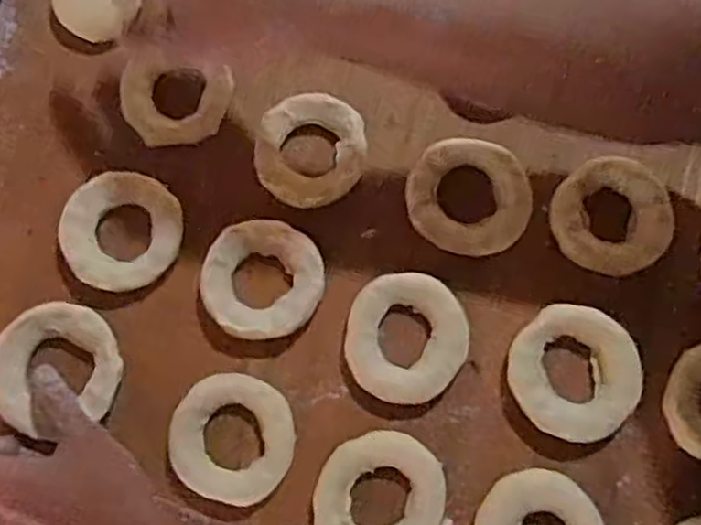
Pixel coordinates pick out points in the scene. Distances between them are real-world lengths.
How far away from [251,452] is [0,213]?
230 millimetres

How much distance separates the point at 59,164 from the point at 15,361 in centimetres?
13.3

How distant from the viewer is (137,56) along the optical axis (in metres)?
0.48

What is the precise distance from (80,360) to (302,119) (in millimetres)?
213

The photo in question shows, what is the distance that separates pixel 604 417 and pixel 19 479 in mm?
330

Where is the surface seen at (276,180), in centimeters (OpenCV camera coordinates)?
(-4.9, -5.3, 47.7)

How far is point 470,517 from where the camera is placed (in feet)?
1.44

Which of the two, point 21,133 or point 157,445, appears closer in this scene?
point 157,445

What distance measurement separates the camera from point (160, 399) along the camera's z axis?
0.45 metres

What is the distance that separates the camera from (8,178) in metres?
0.48

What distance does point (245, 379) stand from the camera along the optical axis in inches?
17.92

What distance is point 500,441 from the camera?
1.463 ft

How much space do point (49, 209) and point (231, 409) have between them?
0.18m

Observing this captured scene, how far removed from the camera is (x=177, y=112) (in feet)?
1.61

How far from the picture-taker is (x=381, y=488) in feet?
1.46

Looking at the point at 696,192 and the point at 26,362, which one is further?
the point at 696,192

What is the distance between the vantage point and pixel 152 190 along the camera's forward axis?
47.4 cm

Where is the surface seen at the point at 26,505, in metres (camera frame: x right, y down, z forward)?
(-0.169, 0.126, 0.373)

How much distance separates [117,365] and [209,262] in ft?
0.28

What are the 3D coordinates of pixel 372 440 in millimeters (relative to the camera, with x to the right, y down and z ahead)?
(13, 107, 440)
